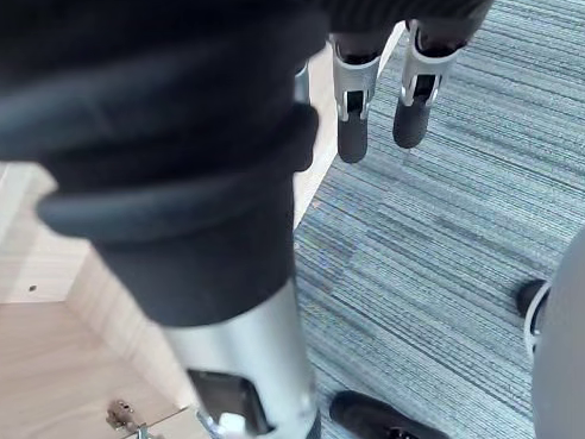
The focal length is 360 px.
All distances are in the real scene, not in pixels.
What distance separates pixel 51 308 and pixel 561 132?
0.914 metres

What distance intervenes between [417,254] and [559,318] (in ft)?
1.399

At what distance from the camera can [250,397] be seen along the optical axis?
0.066 metres

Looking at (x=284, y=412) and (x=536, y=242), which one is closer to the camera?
(x=284, y=412)

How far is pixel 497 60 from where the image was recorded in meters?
0.597

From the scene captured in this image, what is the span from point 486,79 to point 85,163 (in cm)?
68.5

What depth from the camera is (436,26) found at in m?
0.119

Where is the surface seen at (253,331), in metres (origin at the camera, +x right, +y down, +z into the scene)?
(-0.007, 0.019, 0.059)

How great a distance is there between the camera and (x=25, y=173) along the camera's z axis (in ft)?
0.834

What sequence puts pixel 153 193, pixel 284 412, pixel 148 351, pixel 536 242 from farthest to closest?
pixel 148 351
pixel 536 242
pixel 284 412
pixel 153 193

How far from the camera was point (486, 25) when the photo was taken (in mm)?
614

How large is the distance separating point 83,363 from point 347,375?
435mm

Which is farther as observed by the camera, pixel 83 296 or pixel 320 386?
pixel 83 296

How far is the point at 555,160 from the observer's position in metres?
0.540

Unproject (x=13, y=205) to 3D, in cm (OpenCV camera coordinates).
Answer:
(-19.6, -1.0, 25.5)

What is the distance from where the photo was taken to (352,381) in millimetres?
577

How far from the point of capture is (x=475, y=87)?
0.601 metres

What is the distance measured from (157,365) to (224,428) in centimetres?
63.3

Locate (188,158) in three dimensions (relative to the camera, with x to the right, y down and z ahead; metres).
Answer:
(-0.012, -0.007, 0.043)

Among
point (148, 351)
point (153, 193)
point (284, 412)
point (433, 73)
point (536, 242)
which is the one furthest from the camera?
point (148, 351)

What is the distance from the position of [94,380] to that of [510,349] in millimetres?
637

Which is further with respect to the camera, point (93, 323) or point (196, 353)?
point (93, 323)

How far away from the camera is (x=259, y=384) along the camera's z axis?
0.215 ft
